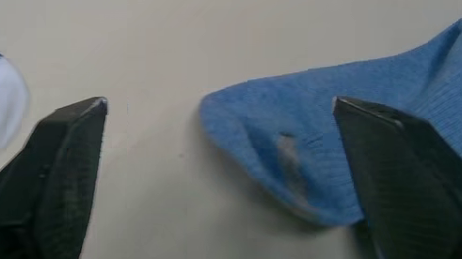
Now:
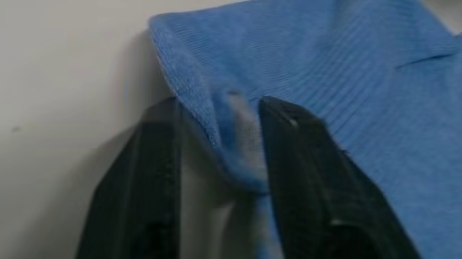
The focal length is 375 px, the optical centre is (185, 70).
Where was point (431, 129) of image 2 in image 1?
out of view
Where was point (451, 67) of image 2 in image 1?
out of view
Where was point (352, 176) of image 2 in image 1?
on the gripper
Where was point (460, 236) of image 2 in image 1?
out of view
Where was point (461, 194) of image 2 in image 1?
out of view
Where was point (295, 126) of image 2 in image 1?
on the gripper
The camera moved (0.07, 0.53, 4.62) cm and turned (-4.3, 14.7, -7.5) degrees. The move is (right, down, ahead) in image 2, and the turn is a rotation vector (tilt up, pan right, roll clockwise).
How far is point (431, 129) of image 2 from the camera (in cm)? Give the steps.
Match in image 1: out of view, so can't triangulate
Depth by eye: about 14.7 cm
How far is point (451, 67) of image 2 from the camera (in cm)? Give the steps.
Match in image 1: out of view, so can't triangulate
Depth by eye: about 18.0 cm
